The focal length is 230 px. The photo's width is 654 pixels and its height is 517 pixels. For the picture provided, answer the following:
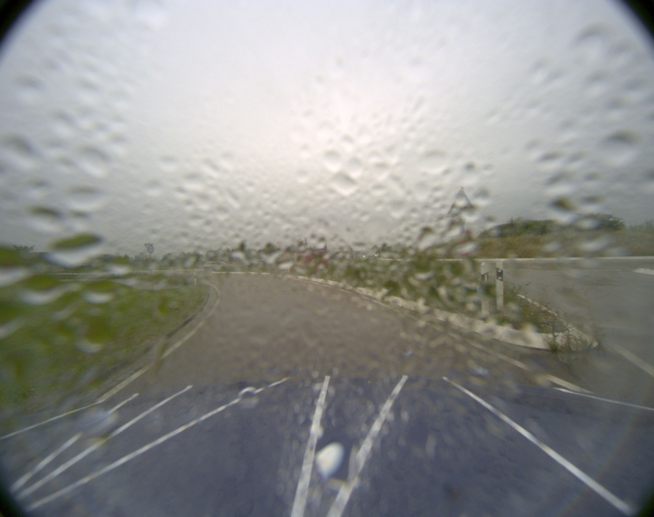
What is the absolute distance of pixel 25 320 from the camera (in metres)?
7.44

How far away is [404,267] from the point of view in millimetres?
12740

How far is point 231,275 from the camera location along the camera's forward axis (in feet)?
87.4

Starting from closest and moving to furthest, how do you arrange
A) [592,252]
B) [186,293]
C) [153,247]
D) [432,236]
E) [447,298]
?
[447,298] < [432,236] < [186,293] < [153,247] < [592,252]

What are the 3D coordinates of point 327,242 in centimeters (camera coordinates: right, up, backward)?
(-7, 297, -3785)

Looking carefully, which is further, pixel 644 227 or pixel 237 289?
pixel 644 227

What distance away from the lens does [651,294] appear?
6521 mm

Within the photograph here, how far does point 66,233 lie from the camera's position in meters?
3.44

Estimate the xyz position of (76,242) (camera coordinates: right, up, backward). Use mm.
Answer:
(-3799, 285, -3462)

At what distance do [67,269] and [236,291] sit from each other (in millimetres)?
10060

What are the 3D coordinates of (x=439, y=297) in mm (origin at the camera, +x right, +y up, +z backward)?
(2706, -896, -5606)

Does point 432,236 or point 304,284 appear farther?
point 304,284

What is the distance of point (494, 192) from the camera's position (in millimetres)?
5597

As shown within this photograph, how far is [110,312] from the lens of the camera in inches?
343

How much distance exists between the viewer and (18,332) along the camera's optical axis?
625 centimetres

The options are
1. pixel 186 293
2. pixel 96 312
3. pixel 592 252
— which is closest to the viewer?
pixel 96 312

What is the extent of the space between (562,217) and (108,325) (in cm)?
4837

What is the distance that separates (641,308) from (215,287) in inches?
743

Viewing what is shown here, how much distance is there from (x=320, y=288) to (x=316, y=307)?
13.2 feet

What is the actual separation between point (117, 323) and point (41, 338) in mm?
1569

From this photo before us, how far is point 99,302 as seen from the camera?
10772mm

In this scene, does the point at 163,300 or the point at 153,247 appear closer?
the point at 163,300

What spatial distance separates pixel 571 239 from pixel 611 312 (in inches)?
878
